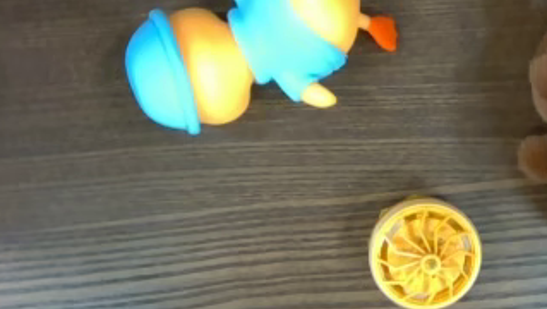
the surface at x=203, y=208 to the surface at x=240, y=11 straight line - 0.098 m
the surface at x=292, y=213 distance from viewpoint - 0.274 m
estimated depth of the surface at x=203, y=208 - 0.279 m
farther one between the surface at x=273, y=153 and the surface at x=240, y=11 - The surface at x=273, y=153
the surface at x=384, y=131 camera depth - 0.266 m
Distance (the surface at x=384, y=131, the surface at x=273, y=153) - 0.055 m
the surface at x=283, y=254 depth (from camera) - 0.276 m
the surface at x=9, y=115 camera depth - 0.287 m
